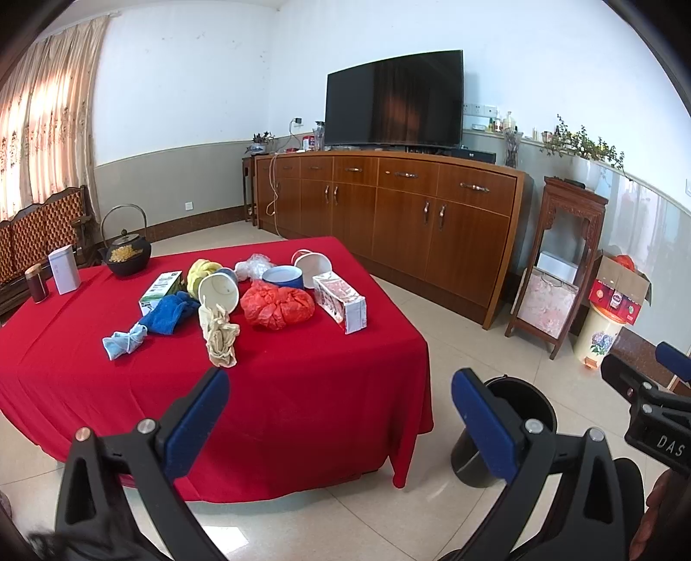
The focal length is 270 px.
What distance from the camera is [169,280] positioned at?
1.482 ft

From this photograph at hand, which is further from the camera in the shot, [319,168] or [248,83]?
[248,83]

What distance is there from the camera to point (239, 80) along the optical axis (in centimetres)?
210.3

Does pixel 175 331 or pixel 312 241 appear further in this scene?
pixel 312 241

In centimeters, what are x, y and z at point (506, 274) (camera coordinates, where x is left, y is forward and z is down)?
(-76.9, 103.1, -8.9)

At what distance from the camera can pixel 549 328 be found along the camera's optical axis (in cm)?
92.7

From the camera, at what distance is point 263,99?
2410 millimetres

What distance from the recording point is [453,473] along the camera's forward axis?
0.55 m

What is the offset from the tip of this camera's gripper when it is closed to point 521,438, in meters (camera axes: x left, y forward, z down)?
(-0.057, -0.073, 0.010)

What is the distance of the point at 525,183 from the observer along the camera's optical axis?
34.01 inches

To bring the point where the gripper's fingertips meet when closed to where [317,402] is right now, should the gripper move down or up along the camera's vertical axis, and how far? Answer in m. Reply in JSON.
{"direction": "down", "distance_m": 0.122}

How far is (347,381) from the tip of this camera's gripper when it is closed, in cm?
24.0

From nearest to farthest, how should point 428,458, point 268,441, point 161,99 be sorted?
1. point 268,441
2. point 428,458
3. point 161,99

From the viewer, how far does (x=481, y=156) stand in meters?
1.00

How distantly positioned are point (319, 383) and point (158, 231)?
283.1 cm

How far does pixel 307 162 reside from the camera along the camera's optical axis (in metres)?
1.75

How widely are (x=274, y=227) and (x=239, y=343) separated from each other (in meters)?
2.19

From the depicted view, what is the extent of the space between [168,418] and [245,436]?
1.125ft

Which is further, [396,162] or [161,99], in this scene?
[161,99]

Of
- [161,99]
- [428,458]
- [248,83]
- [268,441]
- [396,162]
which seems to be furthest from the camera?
[248,83]

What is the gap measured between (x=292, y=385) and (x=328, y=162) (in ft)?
5.32

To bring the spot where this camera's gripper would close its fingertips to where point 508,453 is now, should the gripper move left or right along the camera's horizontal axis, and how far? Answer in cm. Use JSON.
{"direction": "right", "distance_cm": 5.4}

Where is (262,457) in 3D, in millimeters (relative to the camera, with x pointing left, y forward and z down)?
(131, 381, 283)

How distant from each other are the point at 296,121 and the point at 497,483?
302.3 centimetres

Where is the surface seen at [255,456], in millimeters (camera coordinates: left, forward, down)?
(142, 376, 280)

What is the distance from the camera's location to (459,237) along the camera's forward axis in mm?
1136

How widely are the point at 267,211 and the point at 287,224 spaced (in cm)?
35.8
